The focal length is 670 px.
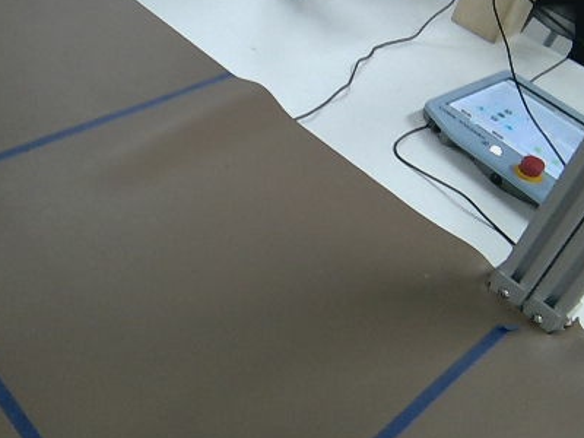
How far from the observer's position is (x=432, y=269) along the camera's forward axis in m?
0.61

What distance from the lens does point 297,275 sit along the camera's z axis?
566 mm

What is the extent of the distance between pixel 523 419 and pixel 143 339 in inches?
11.20

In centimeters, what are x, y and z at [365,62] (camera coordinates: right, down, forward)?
(11.5, -24.6, 106.6)

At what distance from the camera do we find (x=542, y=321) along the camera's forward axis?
57.3cm

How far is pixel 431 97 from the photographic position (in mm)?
1032

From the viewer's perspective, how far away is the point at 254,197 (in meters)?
0.62

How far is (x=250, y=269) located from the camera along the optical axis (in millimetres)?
560

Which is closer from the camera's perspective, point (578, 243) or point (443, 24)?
point (578, 243)

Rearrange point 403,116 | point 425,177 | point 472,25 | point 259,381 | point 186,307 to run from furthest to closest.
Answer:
point 472,25
point 403,116
point 425,177
point 186,307
point 259,381

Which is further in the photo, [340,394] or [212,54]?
[212,54]

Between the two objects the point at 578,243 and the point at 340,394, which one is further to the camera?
the point at 578,243

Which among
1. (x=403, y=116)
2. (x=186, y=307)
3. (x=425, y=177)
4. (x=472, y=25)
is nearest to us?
(x=186, y=307)

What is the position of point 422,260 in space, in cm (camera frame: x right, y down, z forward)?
(11.5, 3.7, 61.1)

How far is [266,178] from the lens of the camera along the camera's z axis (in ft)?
2.13

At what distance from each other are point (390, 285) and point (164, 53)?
390 millimetres

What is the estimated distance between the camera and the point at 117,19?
0.81m

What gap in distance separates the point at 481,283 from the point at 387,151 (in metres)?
0.34

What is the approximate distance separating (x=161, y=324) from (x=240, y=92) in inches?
12.98

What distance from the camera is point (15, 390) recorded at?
438 mm

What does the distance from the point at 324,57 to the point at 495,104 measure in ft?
0.86

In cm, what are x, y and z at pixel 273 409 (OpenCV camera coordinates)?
(-1.3, 13.2, 47.1)

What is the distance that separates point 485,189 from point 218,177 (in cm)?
40.5
